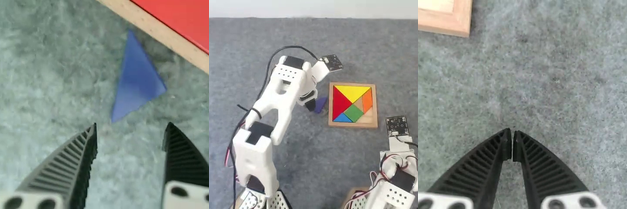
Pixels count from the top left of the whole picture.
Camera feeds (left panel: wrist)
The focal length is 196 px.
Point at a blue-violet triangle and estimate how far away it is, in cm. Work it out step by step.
Pixel: (138, 83)
Edge pixels: (121, 76), (165, 85)
Apparent size = sqrt((165 - 121)**2 + (85 - 76)**2) = 45 px
True size ~ 3.2 cm
Depth = focal length * true size / apparent size = 196 * 3.2 / 45 = 13.9 cm
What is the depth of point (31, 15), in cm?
13.3
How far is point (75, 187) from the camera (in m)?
0.081
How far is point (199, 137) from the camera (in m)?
0.160
